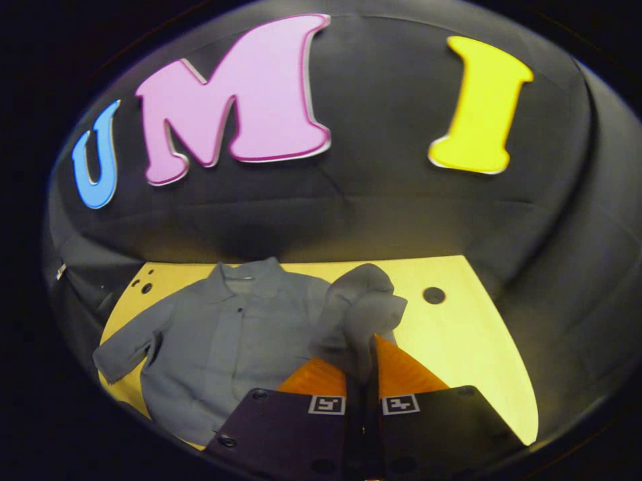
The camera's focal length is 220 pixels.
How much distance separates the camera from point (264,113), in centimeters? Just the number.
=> 24.6
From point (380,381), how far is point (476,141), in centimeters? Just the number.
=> 38.7
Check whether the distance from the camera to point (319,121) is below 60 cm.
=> Yes
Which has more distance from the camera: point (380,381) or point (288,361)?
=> point (288,361)
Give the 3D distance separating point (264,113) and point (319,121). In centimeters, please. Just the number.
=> 8.0
